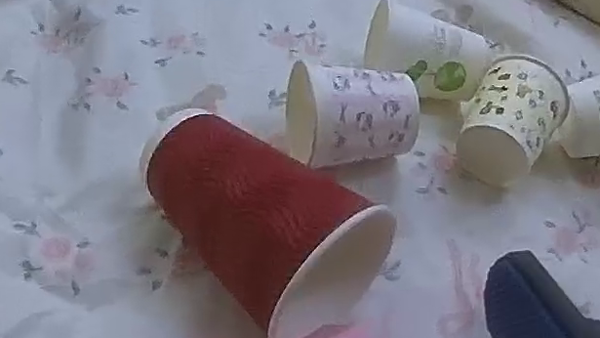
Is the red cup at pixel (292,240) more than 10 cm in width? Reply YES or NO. NO.
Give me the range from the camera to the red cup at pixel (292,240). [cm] 25.2
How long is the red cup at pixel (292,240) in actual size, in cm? 13.4
